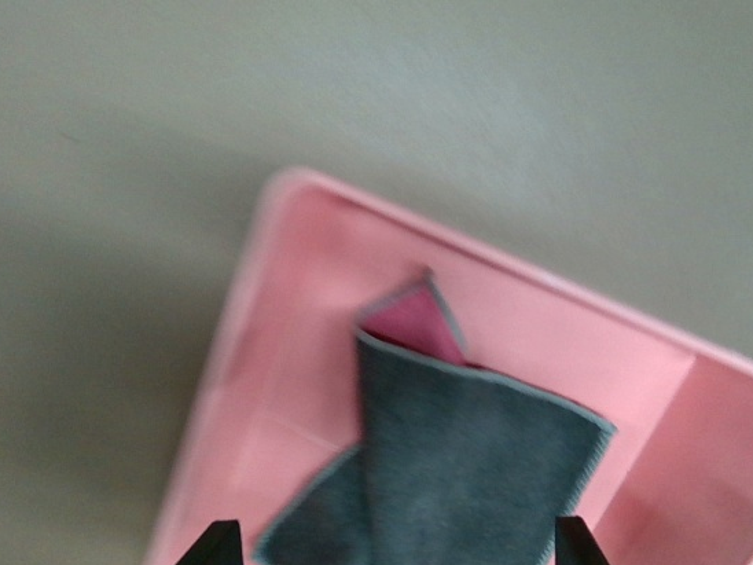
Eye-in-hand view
How big is the gap between the gripper tips and the bin located at column 338, row 275?
0.154 m
